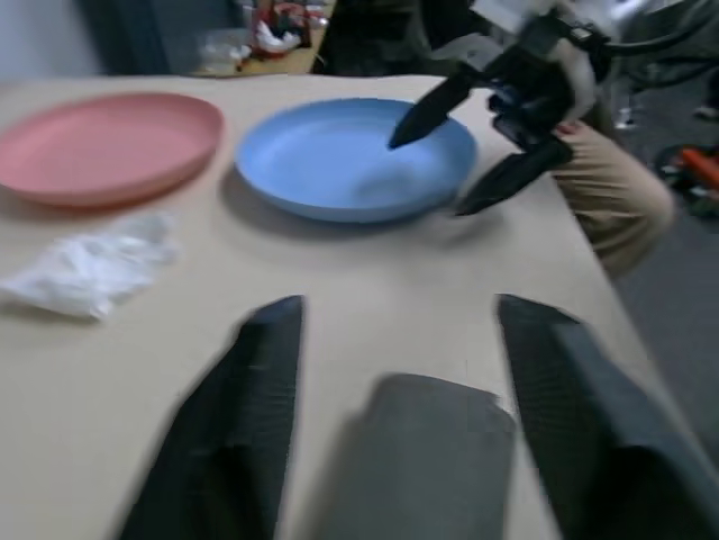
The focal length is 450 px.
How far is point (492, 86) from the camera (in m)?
0.291
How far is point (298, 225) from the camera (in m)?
0.324
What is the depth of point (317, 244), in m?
0.306
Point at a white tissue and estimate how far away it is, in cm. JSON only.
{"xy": [83, 275], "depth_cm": 27.4}
